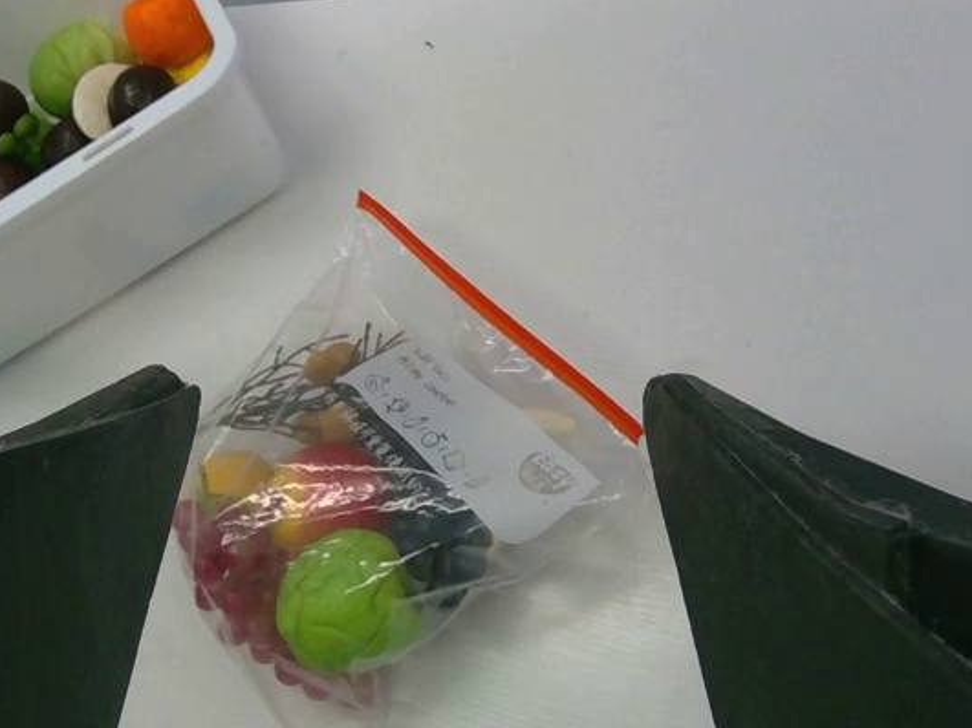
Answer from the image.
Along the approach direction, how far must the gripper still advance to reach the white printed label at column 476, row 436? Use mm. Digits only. 115
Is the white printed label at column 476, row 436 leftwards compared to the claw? No
